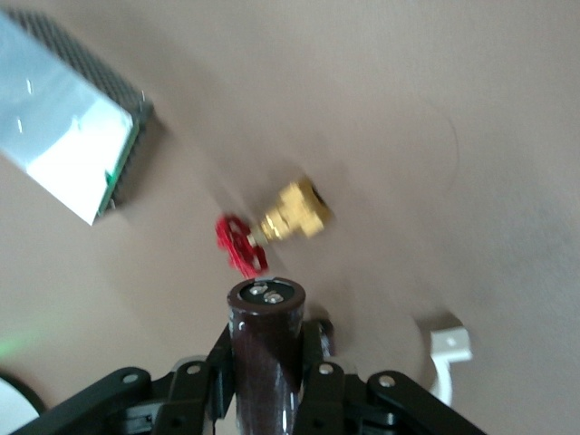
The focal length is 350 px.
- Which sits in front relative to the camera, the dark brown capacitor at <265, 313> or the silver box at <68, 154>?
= dark brown capacitor
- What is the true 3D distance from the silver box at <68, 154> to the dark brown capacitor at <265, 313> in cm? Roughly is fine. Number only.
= 22
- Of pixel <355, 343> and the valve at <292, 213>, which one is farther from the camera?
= pixel <355, 343>
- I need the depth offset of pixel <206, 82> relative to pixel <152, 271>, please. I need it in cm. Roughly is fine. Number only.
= -8
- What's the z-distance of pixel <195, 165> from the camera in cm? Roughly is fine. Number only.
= 27
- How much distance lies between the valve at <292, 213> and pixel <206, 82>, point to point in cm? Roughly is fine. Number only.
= 11
